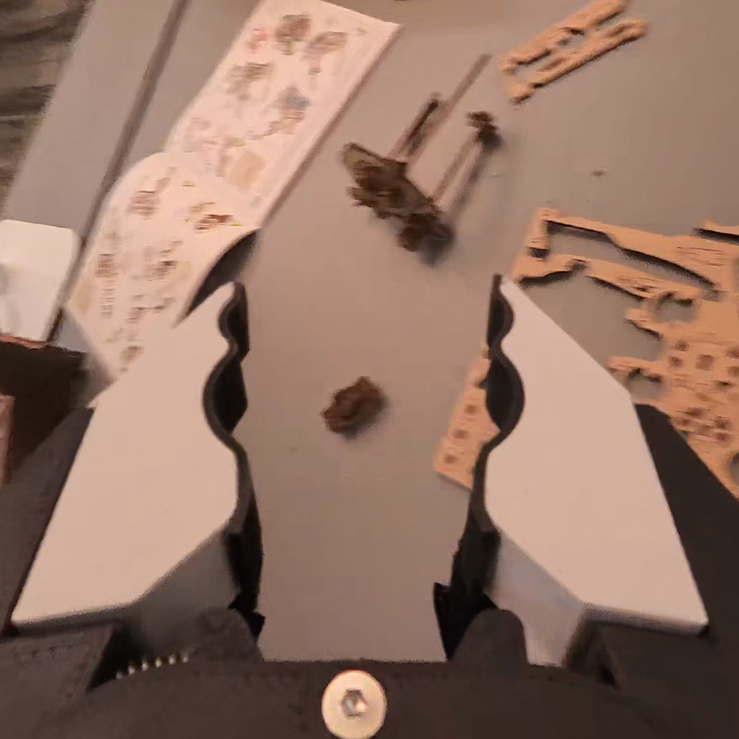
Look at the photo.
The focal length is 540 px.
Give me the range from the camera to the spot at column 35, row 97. The camera is 226.5 centimeters from the spot at column 35, row 97.
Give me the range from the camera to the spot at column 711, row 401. The camera is 20.3 centimeters from the spot at column 711, row 401.
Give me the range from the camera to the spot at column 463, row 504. The camera is 24.4 centimeters from the spot at column 463, row 504.
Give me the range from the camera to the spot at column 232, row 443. The camera is 8.6 centimeters from the spot at column 232, row 443.
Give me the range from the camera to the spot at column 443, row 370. The camera is 26.2 centimeters from the spot at column 443, row 370.
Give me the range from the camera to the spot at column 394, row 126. The camera is 30.8 centimeters from the spot at column 394, row 126.
